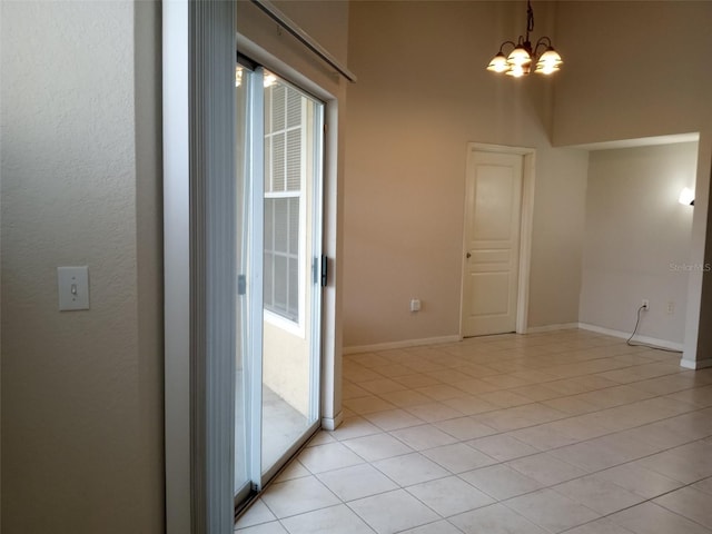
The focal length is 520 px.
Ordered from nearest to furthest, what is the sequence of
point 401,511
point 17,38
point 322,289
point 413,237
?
1. point 17,38
2. point 401,511
3. point 322,289
4. point 413,237

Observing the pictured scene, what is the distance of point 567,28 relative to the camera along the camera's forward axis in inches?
225

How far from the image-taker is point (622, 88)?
17.1ft

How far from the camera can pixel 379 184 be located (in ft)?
16.2

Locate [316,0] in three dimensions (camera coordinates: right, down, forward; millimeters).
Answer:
(-204, -1379, 2695)

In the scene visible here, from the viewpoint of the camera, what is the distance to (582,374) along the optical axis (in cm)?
447

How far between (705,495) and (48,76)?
10.4ft

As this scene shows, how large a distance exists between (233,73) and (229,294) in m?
0.70

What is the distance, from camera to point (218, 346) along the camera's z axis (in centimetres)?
166

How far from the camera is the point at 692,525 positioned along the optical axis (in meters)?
2.25

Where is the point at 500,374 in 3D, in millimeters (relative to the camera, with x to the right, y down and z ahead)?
(1226, 914, 4434)

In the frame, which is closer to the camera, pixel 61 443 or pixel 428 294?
pixel 61 443

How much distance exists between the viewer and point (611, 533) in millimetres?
2188

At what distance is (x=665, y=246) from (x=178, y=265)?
5395 millimetres

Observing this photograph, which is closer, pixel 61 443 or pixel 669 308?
pixel 61 443

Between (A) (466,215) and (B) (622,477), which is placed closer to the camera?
(B) (622,477)

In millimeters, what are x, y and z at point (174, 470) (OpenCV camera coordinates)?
(-546, 610, 1563)

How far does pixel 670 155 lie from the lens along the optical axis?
5.35 m

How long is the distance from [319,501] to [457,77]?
4293 millimetres

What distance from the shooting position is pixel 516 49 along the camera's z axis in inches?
145

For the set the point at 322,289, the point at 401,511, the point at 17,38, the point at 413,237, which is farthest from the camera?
the point at 413,237

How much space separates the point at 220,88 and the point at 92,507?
127cm

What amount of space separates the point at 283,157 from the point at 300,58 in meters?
0.49
